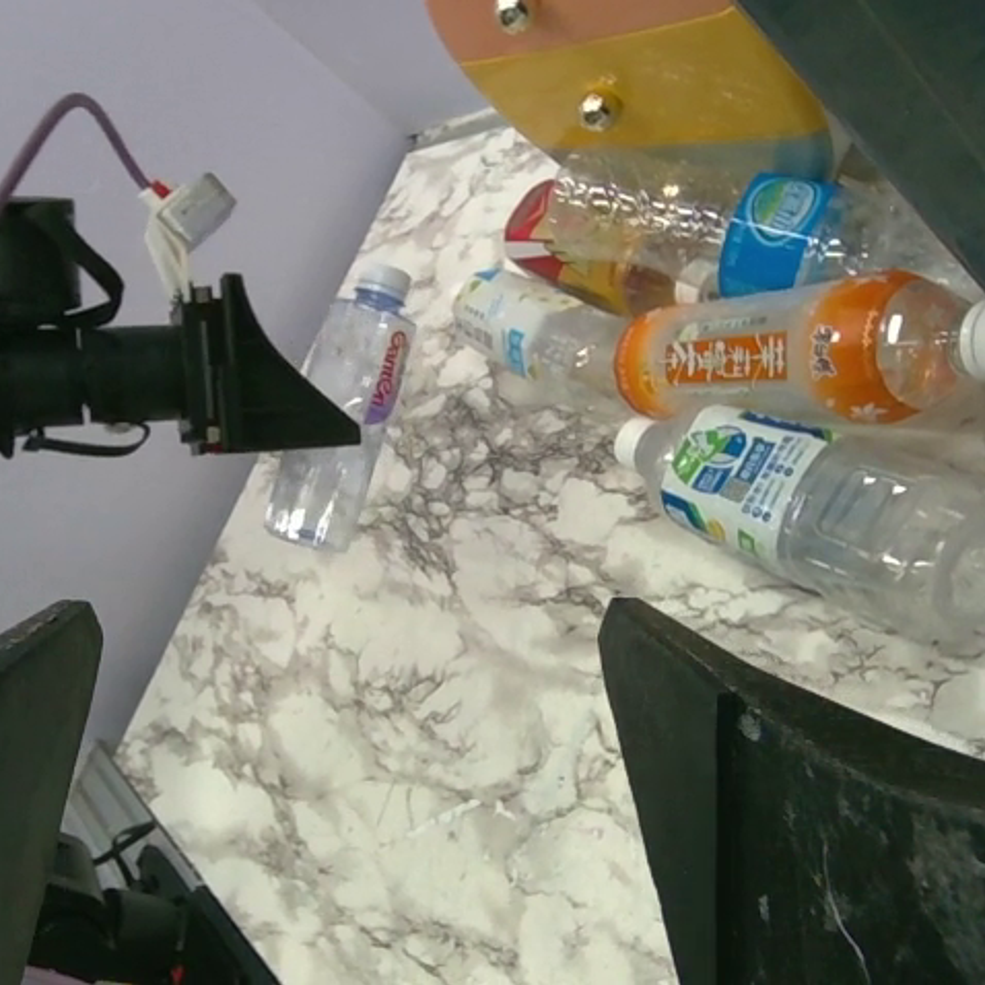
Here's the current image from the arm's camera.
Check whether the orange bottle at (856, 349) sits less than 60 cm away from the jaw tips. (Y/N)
Y.

